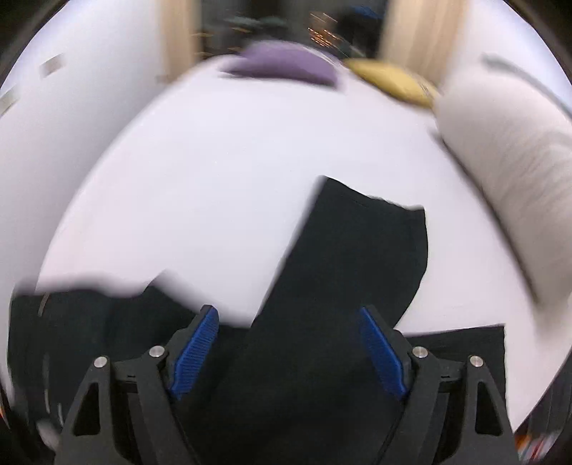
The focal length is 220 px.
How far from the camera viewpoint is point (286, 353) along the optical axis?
0.19 m

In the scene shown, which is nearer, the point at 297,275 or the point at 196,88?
the point at 297,275

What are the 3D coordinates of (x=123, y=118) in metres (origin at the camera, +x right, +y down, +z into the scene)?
(-1.274, -0.986, 1.147)

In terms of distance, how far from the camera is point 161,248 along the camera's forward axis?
25.5cm

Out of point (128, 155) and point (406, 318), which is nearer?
point (406, 318)

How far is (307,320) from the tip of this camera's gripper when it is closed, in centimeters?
9.6

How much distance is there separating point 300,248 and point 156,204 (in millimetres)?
226

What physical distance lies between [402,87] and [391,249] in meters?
0.82

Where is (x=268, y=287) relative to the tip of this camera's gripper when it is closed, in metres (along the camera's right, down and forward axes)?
(-0.021, 0.012, 0.118)

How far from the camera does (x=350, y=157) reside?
400mm

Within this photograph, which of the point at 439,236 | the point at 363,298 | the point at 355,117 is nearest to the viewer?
the point at 363,298

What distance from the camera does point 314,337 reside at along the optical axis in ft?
0.67

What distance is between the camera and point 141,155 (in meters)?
0.35

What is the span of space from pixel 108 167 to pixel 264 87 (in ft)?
1.72

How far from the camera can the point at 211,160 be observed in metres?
0.35

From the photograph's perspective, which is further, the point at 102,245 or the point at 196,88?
the point at 196,88

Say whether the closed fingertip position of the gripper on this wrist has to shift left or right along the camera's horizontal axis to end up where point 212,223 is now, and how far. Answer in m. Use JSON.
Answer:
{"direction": "left", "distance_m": 0.100}

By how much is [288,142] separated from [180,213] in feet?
0.82

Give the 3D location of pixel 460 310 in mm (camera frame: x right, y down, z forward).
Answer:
(270, 102, 250)

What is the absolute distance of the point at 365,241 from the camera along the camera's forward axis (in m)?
0.28

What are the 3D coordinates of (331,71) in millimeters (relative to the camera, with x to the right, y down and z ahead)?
(155, -589, 569)

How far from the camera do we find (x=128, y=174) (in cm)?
32.3

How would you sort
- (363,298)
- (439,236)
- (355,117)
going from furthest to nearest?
(355,117) > (439,236) > (363,298)

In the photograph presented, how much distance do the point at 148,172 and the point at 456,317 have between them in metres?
0.57

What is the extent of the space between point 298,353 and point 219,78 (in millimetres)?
894

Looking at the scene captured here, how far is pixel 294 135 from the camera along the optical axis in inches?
16.52

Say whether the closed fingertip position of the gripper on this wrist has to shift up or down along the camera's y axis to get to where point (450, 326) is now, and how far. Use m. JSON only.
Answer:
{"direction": "down", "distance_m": 0.081}
